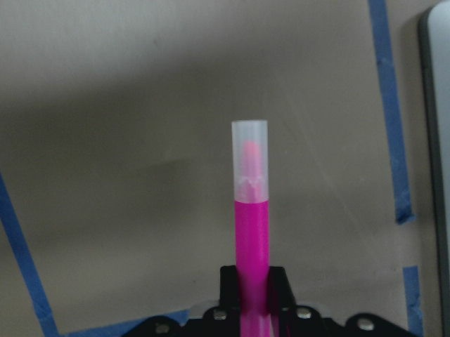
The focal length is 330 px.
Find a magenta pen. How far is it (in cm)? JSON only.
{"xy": [250, 170], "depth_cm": 14.0}
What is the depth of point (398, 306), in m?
0.20
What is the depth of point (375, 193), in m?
0.19
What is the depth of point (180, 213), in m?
0.19
